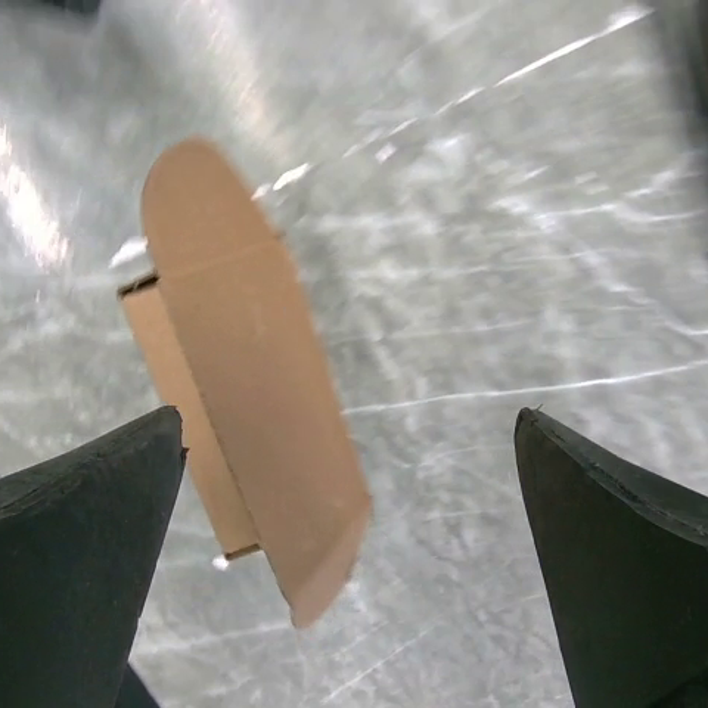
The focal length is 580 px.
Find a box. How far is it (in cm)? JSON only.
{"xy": [220, 317], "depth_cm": 17.5}
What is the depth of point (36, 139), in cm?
27.2
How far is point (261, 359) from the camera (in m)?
0.188
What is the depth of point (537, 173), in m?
0.331
